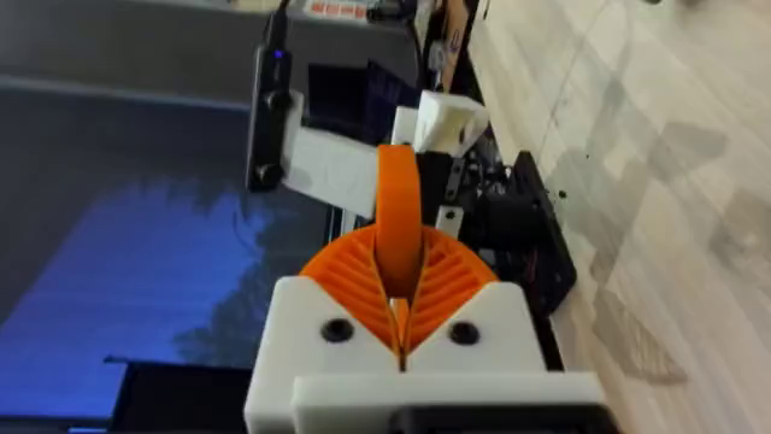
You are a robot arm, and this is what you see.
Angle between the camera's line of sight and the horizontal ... 6°
